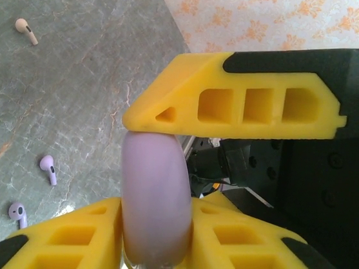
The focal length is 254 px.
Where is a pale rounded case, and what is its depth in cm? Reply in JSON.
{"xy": [156, 208], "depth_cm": 6.6}
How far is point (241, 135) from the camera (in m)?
0.076
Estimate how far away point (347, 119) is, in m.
0.073
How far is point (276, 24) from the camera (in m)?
0.611
